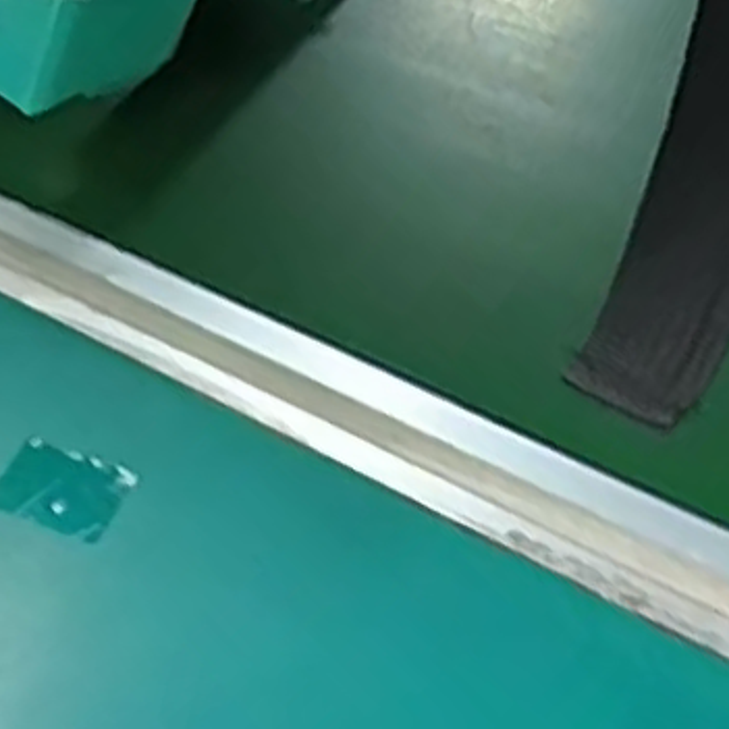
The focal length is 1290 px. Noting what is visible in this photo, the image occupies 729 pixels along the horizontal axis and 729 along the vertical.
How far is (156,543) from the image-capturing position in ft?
1.22

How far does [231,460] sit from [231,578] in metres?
0.04

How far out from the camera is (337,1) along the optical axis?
0.55 metres

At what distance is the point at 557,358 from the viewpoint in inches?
28.10

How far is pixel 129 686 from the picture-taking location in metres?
0.34

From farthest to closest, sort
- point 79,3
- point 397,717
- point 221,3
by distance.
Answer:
1. point 221,3
2. point 79,3
3. point 397,717

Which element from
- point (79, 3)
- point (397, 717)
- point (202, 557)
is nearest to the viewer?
point (397, 717)

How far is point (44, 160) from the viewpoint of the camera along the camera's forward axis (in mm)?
494

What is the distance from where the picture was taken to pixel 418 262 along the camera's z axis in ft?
2.08

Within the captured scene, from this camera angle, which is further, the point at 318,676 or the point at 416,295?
the point at 416,295

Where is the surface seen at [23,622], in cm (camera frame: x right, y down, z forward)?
(-9.4, 7.1, 36.1)

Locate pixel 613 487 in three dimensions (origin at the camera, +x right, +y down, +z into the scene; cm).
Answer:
(7.2, 3.5, 37.5)

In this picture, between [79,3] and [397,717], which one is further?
[79,3]

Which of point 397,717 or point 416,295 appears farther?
point 416,295

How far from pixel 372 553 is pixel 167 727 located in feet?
0.23

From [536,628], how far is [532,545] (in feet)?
0.09

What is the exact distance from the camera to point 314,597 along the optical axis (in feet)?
1.16

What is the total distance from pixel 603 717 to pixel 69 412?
186mm

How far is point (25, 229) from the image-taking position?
0.47 m

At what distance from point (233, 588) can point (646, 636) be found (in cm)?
11.2

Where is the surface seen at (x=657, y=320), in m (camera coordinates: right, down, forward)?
(0.054, -0.008, 0.236)

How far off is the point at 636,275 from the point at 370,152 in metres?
0.35

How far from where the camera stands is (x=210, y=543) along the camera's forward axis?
0.37 m
